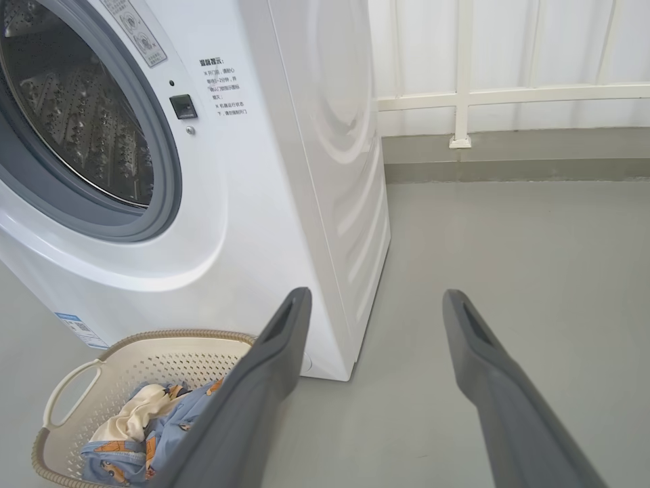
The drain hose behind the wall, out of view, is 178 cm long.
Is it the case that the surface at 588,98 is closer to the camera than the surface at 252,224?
no

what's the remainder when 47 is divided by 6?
5

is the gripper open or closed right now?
The gripper is open.

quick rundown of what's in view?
A front-load washing machine, a beige basket with fabric in it, a white railing, a grey floor and the gripper.

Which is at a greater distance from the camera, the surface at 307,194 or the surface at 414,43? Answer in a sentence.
The surface at 414,43 is deeper.

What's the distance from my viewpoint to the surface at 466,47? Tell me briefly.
Roughly 35.4 inches.

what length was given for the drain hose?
The drain hose is 178 cm long.

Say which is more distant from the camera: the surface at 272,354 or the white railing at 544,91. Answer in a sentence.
The white railing at 544,91, it's more distant.

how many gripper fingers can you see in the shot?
two fingers

